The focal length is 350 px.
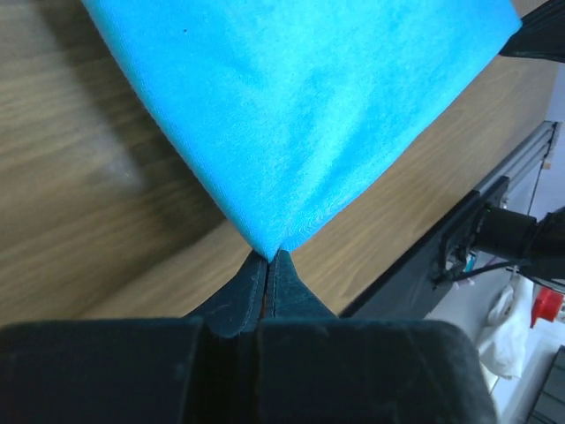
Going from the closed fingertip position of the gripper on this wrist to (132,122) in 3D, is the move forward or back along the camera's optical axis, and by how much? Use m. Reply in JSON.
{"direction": "back", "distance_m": 0.022}

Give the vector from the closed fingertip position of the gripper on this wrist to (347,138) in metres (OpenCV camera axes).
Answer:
(0.035, -0.052, 0.009)

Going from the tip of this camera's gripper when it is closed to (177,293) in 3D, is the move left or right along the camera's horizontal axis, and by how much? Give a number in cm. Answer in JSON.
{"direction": "left", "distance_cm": 4.6}

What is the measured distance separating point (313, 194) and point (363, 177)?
0.097ft

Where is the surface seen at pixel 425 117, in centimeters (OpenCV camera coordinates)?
(7.6, -5.4, 18.4)

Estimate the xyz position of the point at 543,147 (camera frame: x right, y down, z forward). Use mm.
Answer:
(466, -126, 616)

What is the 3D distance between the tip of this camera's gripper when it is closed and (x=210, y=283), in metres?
0.047

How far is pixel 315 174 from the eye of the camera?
14.8cm

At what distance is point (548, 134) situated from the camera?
61.6cm

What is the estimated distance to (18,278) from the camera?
0.386ft

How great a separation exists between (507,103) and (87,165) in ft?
1.529

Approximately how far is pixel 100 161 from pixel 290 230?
0.075 meters

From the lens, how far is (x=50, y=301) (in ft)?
0.417

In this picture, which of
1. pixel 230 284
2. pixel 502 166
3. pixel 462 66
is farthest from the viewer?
pixel 502 166

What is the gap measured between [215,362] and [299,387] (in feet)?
0.066

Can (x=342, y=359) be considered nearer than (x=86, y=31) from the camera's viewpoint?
Yes

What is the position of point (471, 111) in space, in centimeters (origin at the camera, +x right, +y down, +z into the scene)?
(19.0, -10.7, 34.8)

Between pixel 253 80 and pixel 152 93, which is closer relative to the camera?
pixel 152 93

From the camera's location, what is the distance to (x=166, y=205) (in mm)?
148

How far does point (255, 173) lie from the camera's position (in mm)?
134

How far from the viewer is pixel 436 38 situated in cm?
19.0

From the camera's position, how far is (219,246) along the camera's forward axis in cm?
17.5

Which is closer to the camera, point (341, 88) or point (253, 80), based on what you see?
point (253, 80)

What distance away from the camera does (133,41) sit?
10.5 centimetres

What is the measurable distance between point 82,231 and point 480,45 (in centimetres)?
24.0

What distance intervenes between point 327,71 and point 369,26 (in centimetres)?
3.7

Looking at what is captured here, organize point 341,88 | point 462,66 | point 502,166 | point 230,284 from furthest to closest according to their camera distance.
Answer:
point 502,166 > point 462,66 > point 341,88 > point 230,284
